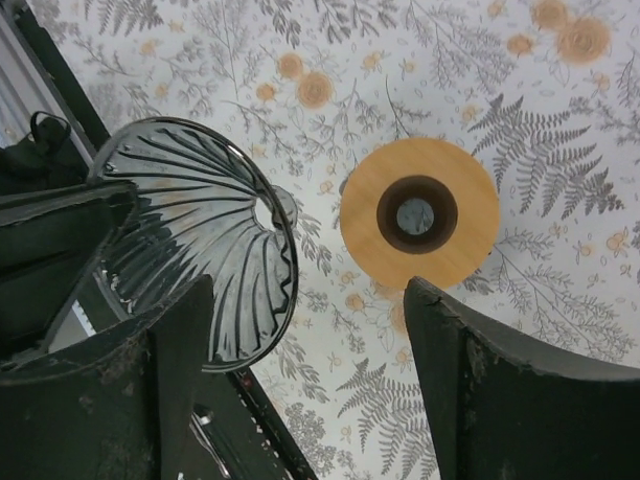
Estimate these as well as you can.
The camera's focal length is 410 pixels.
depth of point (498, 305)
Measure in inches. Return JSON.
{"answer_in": 15.9}
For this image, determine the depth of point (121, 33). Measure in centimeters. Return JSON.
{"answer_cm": 49.6}
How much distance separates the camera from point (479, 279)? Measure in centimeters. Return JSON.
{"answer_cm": 40.8}
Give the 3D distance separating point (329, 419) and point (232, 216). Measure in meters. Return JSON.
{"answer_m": 0.314}
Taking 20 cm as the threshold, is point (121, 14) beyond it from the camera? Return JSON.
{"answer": true}
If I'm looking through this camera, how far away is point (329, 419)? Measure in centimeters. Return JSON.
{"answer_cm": 43.5}
